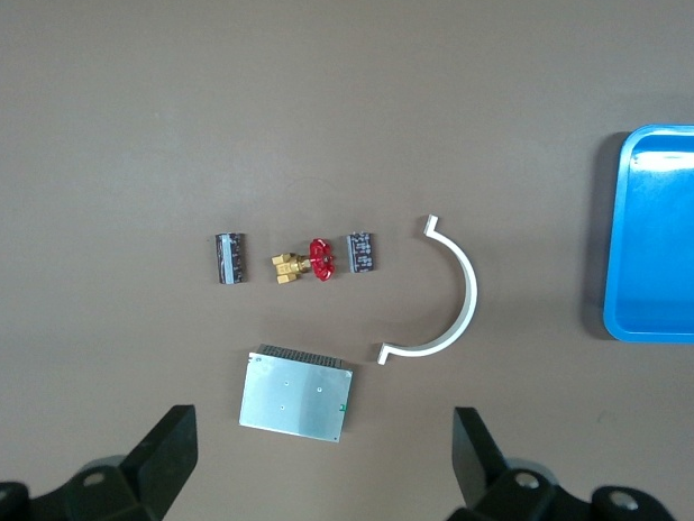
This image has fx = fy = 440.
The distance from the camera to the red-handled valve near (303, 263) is 0.53m.
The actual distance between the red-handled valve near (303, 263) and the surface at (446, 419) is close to 0.28m.
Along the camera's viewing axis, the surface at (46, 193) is 0.55m out.
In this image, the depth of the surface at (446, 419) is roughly 0.58m.
